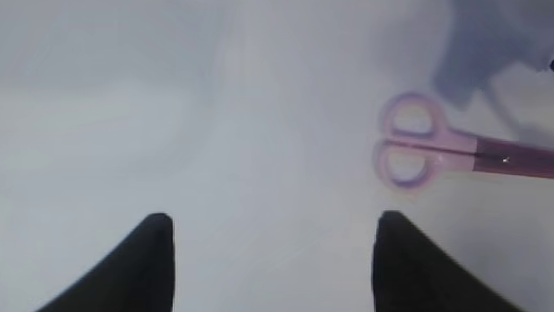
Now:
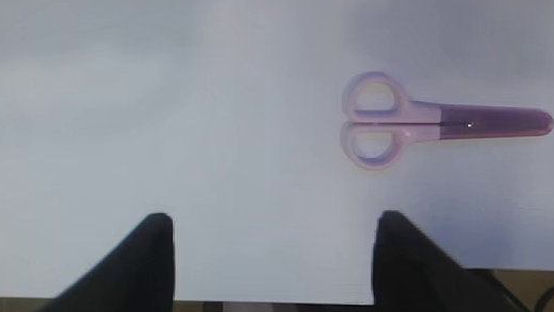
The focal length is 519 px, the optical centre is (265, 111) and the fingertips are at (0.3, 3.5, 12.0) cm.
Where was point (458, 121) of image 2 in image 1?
[494, 154]
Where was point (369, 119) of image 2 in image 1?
[404, 139]
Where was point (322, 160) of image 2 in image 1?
[354, 184]
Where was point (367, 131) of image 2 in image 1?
[400, 151]
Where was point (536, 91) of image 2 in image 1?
out of view
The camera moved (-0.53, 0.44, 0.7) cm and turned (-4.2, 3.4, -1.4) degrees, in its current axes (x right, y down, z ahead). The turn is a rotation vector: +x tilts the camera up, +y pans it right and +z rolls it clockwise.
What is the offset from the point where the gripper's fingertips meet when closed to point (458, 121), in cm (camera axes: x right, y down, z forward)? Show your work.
In image 1: (494, 154)
Lens distortion: small
Without the rotation = (494, 154) rotated by (4.2, -3.4, 1.4) degrees = (457, 120)
Disparity in x = 457 − 458 = -1 px, too small to triangulate
Estimated depth ≈ 30.1 cm
Right of the camera = (x − centre x) × depth / focal length = (458 − 265) × 30.1 / 519 = 11.2 cm
Down from the camera = (y − centre y) × depth / focal length = (121 − 111) × 30.1 / 519 = 0.6 cm
Offset = (right, down, depth) − fingertips = (11.2, 0.6, 30.1) − (0.3, 3.5, 12.0) = (10.9, -2.9, 18.1) cm
Between the fingers? no
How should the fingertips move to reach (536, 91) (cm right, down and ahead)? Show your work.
In image 1: out of view, so can't triangulate
Estimated depth ≈ 30.8 cm
Right of the camera ≈ 15.9 cm
Down from the camera ≈ -1.1 cm
Offset = (right, down, depth) − fingertips = (15.9, -1.1, 30.8) − (0.3, 3.5, 12.0) = (15.6, -4.6, 18.8) cm
Between the fingers? no
